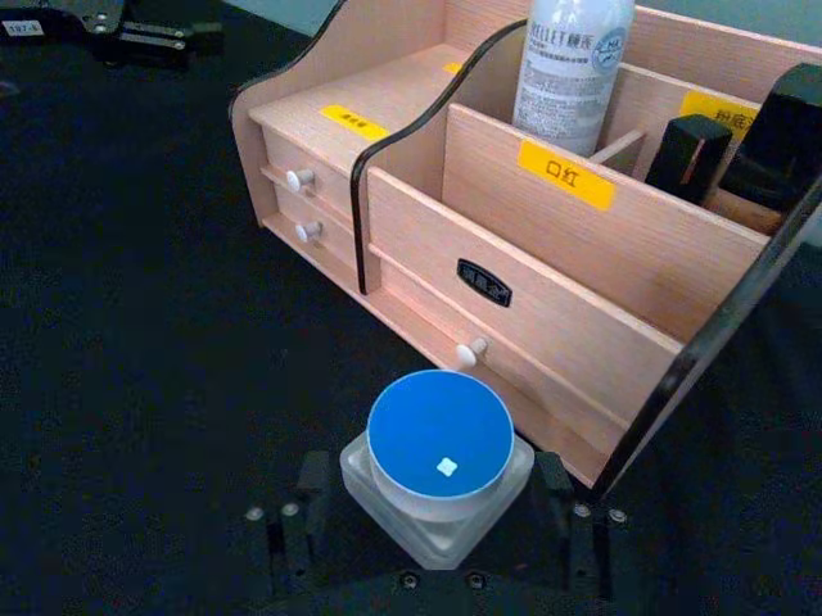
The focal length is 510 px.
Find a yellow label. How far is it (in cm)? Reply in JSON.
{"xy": [537, 159], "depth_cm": 23.6}
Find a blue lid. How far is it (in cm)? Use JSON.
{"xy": [441, 429], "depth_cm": 18.5}
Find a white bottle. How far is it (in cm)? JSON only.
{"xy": [574, 37], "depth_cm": 21.1}
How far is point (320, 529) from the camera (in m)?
0.134
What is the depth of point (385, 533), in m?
0.212
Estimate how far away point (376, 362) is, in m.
0.275
